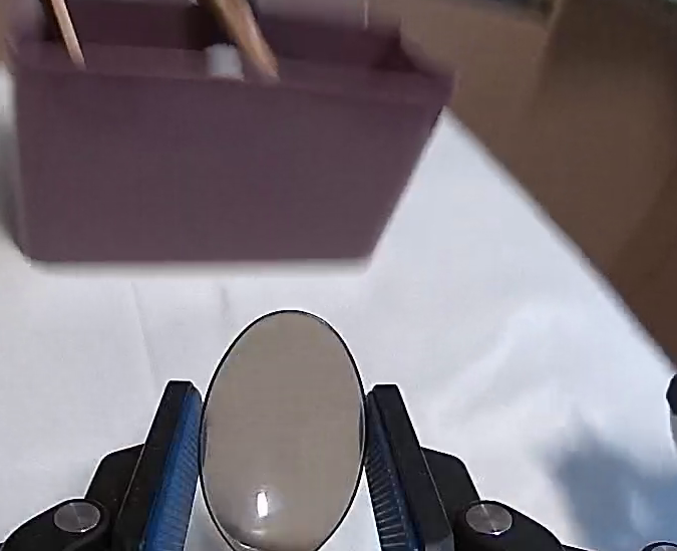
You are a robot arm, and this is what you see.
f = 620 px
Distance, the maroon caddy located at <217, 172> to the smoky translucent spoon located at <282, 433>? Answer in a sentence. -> I'd say 15.1 centimeters.
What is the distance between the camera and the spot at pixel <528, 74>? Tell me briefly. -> Maybe 56.1 centimeters.
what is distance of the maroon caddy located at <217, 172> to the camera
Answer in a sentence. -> It's 24.5 centimeters away.
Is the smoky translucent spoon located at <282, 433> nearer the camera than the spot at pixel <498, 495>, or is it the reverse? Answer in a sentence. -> Pretty sure it's the smoky translucent spoon located at <282, 433>.
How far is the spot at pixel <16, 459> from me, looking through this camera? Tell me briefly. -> 18.6 centimeters.
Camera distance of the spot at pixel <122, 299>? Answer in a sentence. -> It's about 25.4 centimeters away.
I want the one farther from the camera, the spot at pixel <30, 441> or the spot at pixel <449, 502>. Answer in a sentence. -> That would be the spot at pixel <30, 441>.
